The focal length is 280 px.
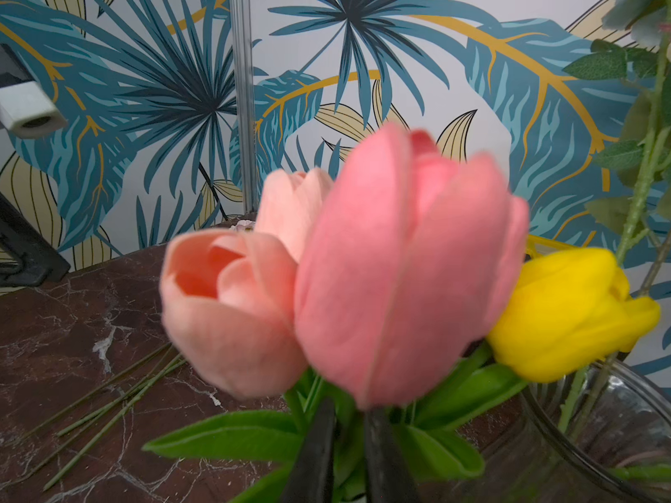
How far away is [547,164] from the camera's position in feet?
1.438

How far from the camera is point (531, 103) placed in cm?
42.6

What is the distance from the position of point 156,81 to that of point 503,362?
776 millimetres

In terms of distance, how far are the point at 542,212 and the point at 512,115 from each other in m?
0.158

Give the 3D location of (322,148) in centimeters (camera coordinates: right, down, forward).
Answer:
(-3.1, -23.4, 68.8)

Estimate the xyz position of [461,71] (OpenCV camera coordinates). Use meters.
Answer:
(0.216, -0.286, 0.468)

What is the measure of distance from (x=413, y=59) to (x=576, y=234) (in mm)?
397

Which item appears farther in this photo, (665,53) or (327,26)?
(327,26)

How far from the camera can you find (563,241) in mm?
457

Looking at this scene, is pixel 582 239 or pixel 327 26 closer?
pixel 582 239

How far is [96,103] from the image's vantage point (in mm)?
552

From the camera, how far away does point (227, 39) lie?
69.7 centimetres

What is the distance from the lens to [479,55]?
44.8cm

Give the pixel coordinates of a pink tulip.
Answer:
(404, 269)

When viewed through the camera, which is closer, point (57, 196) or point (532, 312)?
point (532, 312)

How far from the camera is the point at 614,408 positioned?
0.604 feet

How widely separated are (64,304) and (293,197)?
0.588 m

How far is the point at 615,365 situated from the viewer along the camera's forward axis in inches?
7.35
